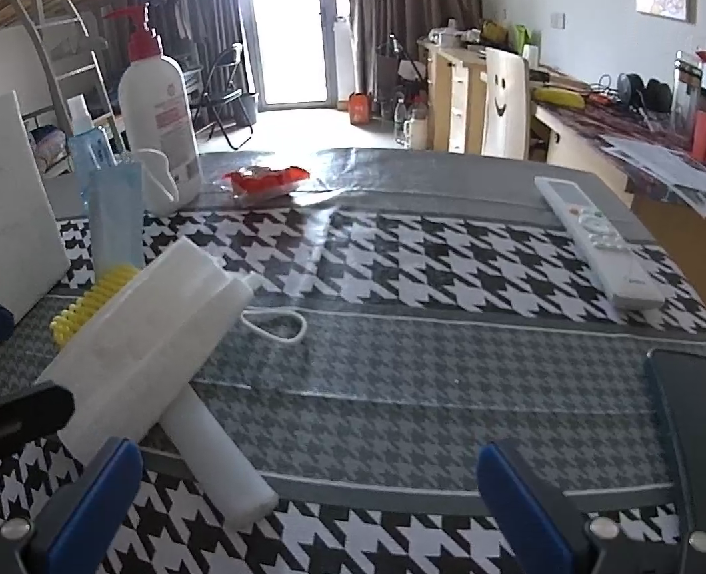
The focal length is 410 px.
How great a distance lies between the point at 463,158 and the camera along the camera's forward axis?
444 mm

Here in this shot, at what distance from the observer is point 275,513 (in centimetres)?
14.1

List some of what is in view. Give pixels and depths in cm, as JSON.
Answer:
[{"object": "table", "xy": [375, 571], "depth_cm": 12.3}]

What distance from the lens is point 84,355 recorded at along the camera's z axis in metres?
0.159

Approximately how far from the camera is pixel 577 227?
0.291 metres

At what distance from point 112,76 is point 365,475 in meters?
3.961

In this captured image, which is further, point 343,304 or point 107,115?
point 107,115

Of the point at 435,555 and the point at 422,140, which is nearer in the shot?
the point at 435,555

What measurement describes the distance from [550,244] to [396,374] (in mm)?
187

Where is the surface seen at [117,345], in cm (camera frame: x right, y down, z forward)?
(-10.7, 2.5, 16.4)

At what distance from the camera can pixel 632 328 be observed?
8.86 inches

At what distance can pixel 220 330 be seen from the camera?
0.185 m

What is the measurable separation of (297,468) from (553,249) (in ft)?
0.825

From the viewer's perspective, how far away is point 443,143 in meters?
2.486

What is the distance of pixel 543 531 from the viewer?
6.8cm

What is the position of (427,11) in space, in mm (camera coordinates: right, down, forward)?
(707, -2409, 2941)

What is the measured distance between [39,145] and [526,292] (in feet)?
6.570

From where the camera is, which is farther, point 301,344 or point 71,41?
point 71,41
